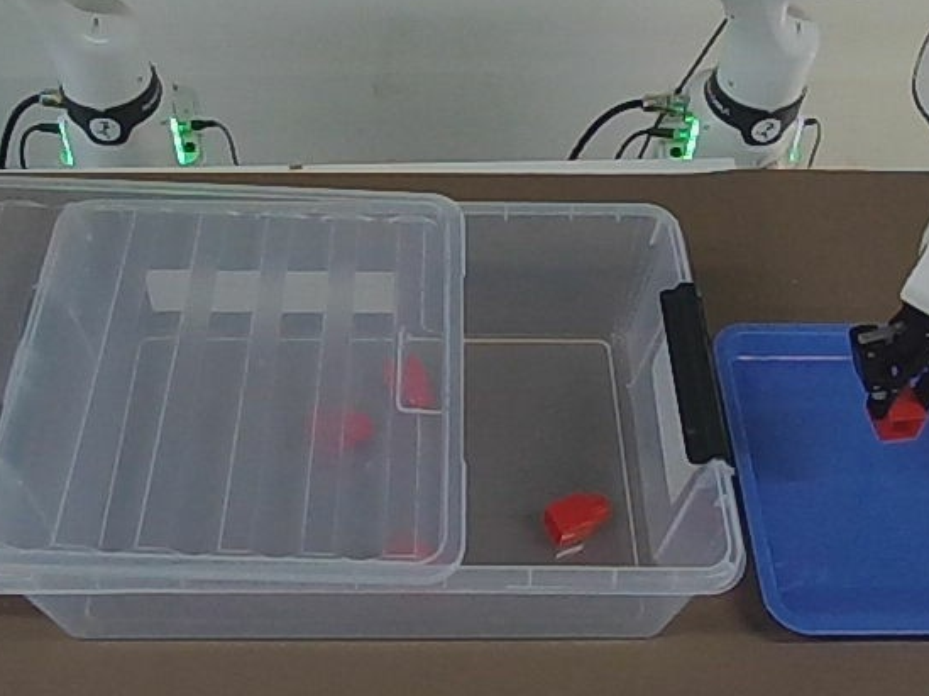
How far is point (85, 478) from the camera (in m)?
0.794
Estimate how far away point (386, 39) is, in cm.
183.6
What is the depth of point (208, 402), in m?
0.838
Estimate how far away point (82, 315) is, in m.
0.892
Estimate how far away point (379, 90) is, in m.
1.930
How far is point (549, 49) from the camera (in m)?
1.864
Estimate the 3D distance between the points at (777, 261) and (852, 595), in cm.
39.9
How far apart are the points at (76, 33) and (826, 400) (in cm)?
91.4
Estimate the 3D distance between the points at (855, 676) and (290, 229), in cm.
63.6
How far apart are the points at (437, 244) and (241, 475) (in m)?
0.287
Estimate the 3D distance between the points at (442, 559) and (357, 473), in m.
0.096
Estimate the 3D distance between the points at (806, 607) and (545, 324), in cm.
38.6
